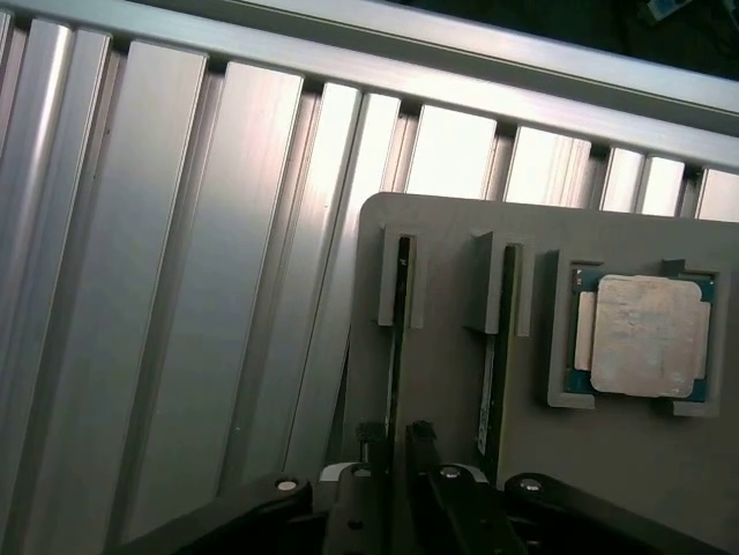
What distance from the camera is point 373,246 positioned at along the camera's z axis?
0.574 ft

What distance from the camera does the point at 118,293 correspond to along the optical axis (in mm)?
182

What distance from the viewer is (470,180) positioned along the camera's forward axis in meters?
0.18

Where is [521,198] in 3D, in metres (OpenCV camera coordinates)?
(0.062, -0.034, 0.182)

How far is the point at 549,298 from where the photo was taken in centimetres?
17.0

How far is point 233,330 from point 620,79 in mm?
187

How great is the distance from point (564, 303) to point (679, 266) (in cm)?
4.7

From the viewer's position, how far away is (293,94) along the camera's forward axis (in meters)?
0.18

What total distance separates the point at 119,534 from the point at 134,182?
0.14m

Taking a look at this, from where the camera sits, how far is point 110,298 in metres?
0.18

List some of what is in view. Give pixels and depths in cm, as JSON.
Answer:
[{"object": "table", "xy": [172, 288], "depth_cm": 18.3}, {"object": "processor chip", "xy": [648, 334], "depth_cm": 16.2}, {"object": "ram", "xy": [395, 360], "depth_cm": 15.9}, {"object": "grey holder", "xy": [449, 406], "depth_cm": 17.4}]

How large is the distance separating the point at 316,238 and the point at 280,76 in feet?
0.22

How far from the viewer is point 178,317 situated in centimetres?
18.3

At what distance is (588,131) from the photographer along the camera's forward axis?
0.18 meters

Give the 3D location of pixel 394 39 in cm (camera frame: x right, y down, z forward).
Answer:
(1.0, -9.8, 18.1)
